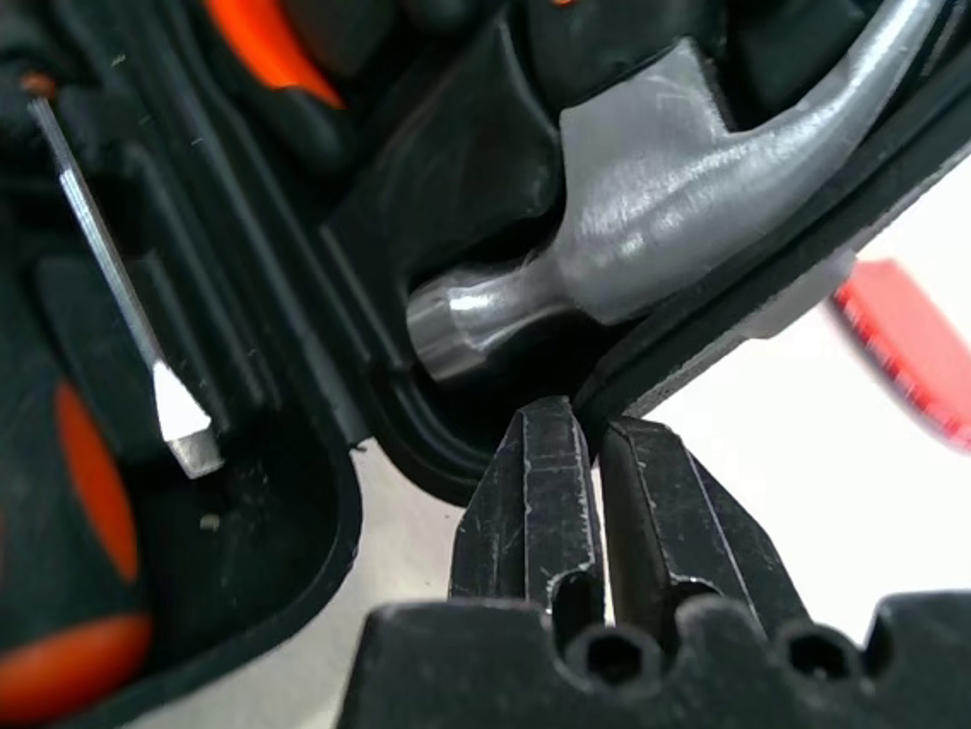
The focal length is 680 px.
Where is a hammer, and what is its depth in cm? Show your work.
Position in the image: (648, 259)
Endpoints: (622, 81), (728, 259)
Apparent size = √((728 − 622)² + (259 − 81)²) = 207 px
True size ≈ 3.3 cm
Distance from the camera = focal length × true size ÷ apparent size = 680 × 3.3 ÷ 207 = 10.8 cm
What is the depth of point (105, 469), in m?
0.111
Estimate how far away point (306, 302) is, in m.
0.142
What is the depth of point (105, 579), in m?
0.102
